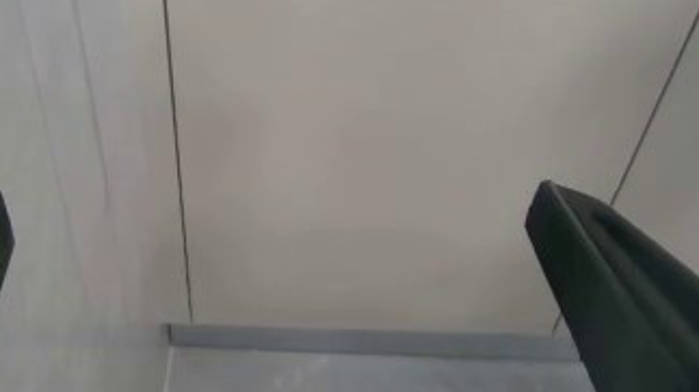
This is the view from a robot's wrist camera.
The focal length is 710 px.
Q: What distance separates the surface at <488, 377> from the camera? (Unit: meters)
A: Roughly 0.897 m.
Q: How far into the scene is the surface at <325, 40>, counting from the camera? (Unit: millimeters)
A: Approximately 556 mm.
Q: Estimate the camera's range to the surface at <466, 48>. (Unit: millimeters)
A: Roughly 579 mm.
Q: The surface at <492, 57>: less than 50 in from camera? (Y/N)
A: Y.
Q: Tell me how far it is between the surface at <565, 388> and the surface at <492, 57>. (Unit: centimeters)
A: They're about 48.8 cm apart.
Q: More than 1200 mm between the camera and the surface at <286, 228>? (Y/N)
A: N.
